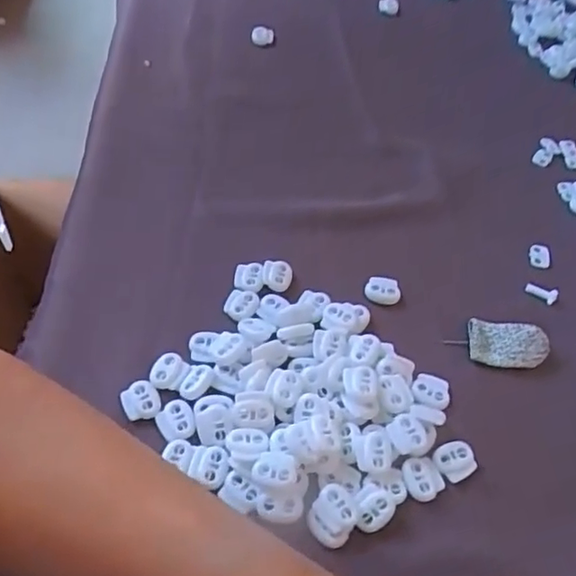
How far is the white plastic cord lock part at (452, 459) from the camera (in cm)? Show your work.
Opposite edges: (444, 443), (466, 478)
Real size ≈ 2.2 cm
Size in pixels = sqrt((466 - 444)^2 + (478 - 443)^2) = 41 px
Focal length ≈ 590 px
Depth = focal length * real size / size in pixels = 590 * 2.2 / 41 = 31.7 cm
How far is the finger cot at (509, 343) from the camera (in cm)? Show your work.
Opposite edges: (468, 341), (550, 350)
Real size ≈ 5.0 cm
Size in pixels = sqrt((550 - 468)^2 + (350 - 341)^2) = 82 px
Depth = focal length * real size / size in pixels = 590 * 5.0 / 82 = 36.0 cm
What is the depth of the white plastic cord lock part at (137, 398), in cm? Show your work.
Opposite edges: (120, 400), (161, 400)
Real size ≈ 2.2 cm
Size in pixels = 161 - 120 = 41 px
Depth = focal length * real size / size in pixels = 590 * 2.2 / 41 = 31.7 cm
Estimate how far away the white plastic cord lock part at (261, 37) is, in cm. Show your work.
Opposite edges: (250, 36), (274, 36)
Real size ≈ 2.2 cm
Size in pixels = 274 - 250 = 24 px
Depth = focal length * real size / size in pixels = 590 * 2.2 / 24 = 54.1 cm
